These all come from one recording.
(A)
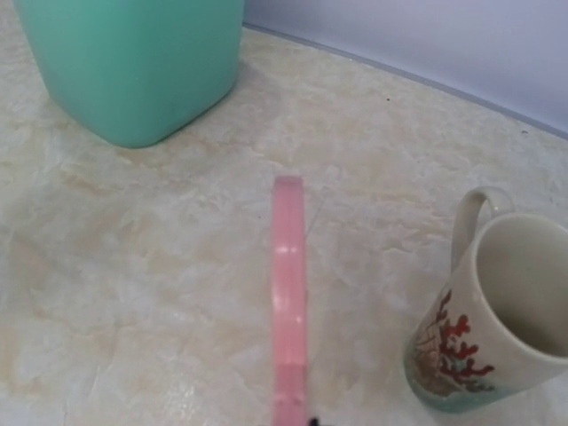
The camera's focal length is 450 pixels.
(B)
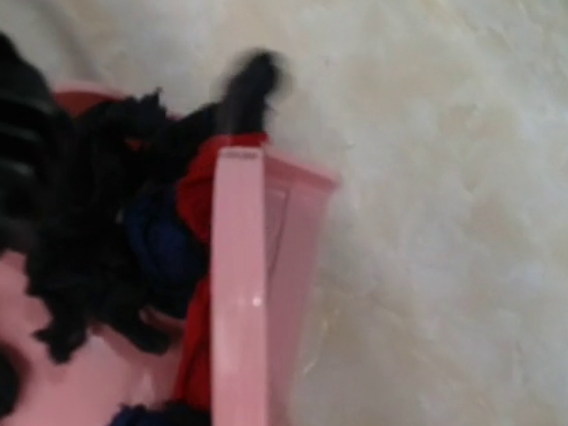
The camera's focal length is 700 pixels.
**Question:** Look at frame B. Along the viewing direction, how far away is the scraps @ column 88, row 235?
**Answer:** 21.1 cm.

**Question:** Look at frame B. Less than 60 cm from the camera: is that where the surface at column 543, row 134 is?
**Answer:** Yes.

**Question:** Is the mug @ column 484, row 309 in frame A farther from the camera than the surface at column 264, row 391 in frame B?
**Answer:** Yes.

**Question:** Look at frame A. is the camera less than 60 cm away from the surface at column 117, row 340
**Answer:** Yes.

